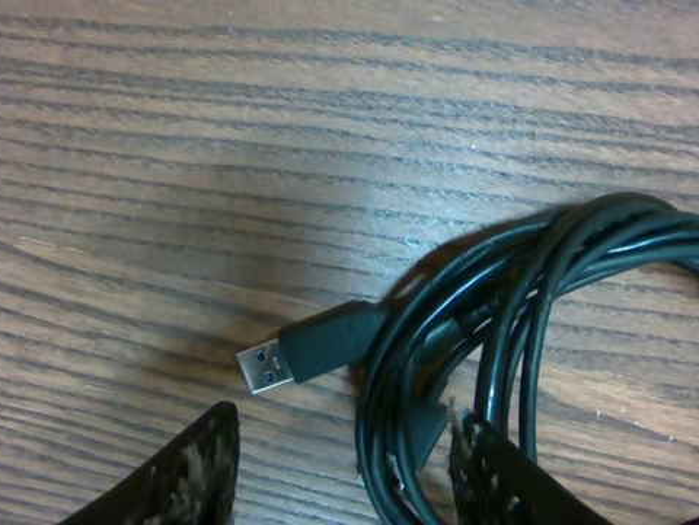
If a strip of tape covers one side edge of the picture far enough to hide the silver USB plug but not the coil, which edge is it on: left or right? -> Left
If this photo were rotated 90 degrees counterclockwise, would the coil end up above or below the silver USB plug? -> Above
